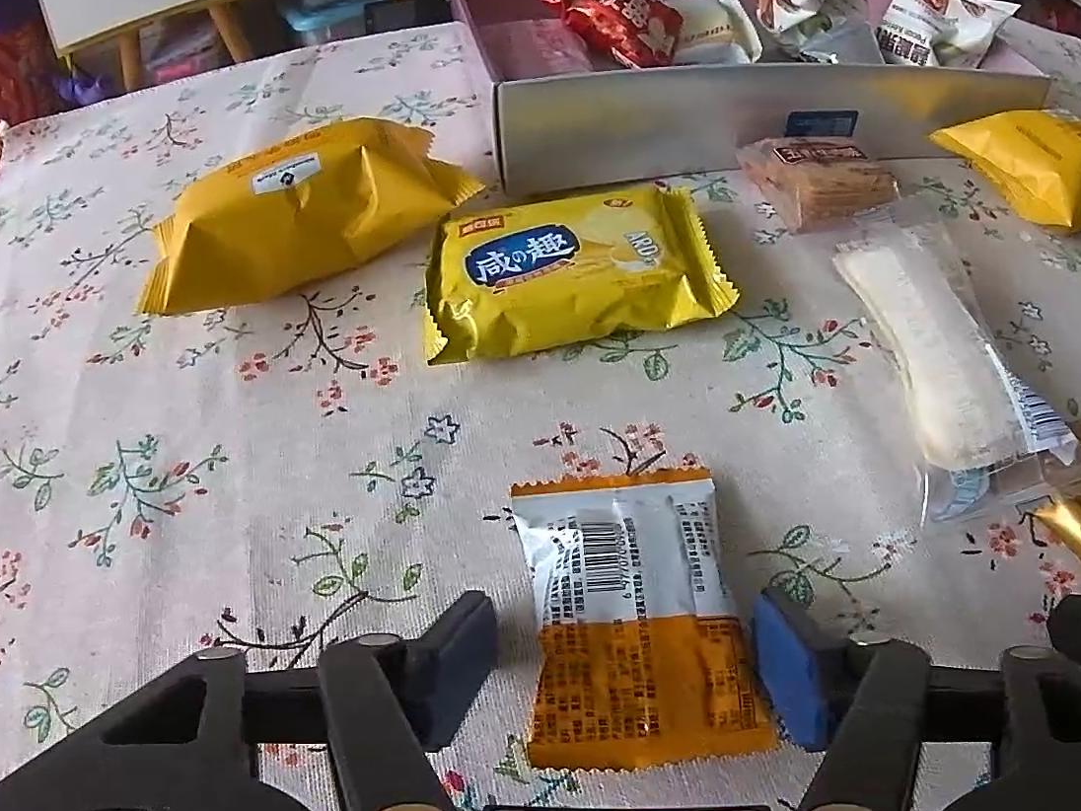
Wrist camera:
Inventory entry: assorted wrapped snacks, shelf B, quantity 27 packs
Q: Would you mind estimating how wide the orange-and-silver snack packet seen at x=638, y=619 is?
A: 1.7 inches
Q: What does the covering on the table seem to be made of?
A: It seems to be made of woven fabric.
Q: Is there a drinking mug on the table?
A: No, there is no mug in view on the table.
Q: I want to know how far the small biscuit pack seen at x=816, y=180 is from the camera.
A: 9.3 inches
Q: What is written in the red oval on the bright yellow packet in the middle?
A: The oval is blue, with white Chinese characters.
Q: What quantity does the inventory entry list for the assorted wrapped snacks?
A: The entry lists a quantity of 27 packs.
